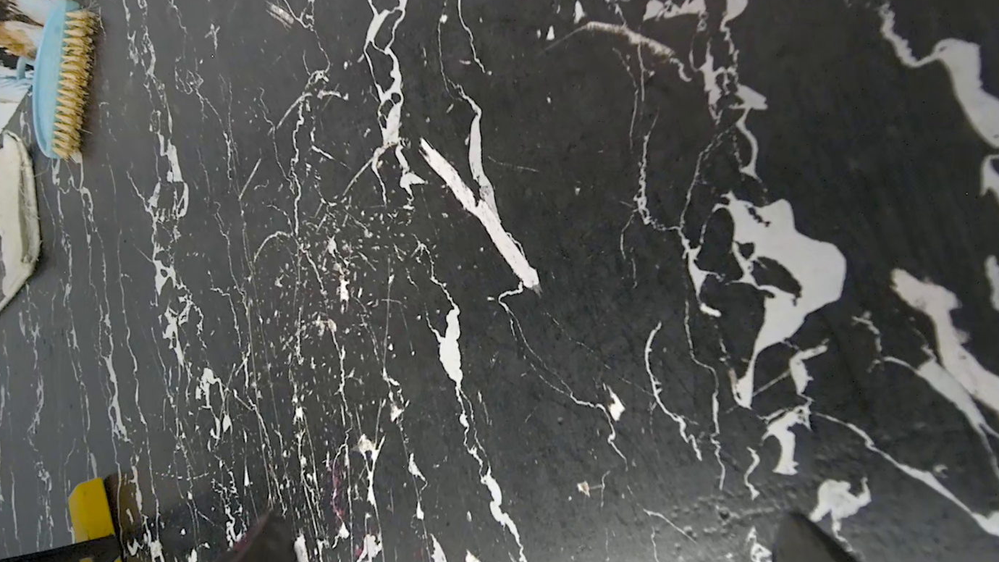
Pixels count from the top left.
How far is the yellow block at x=91, y=519 laterally from where the fingertips are?
A: right by 31.1 centimeters
B: left by 31.1 centimeters
Answer:
B: left by 31.1 centimeters
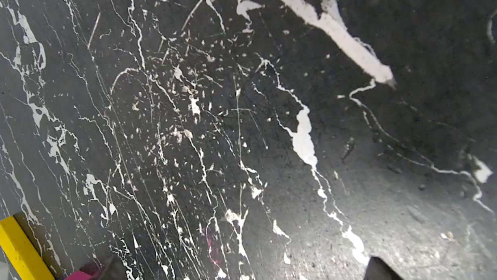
How far is the magenta wooden block at x=77, y=276 laterally from where the fingertips are?
A: right by 15.8 centimeters
B: left by 15.8 centimeters
Answer:
B: left by 15.8 centimeters
